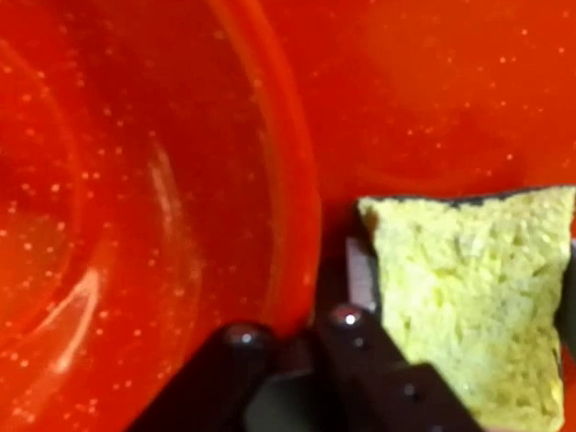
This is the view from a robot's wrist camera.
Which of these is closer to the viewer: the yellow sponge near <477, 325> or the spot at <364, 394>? The spot at <364, 394>.
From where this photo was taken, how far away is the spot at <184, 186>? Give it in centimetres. 16.1 cm.
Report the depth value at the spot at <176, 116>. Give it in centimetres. 15.2 cm.
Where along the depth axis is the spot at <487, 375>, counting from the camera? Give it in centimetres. 15.3 cm.
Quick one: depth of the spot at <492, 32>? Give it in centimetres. 15.3 cm.
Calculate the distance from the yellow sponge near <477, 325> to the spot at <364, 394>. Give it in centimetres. 6.1 cm.
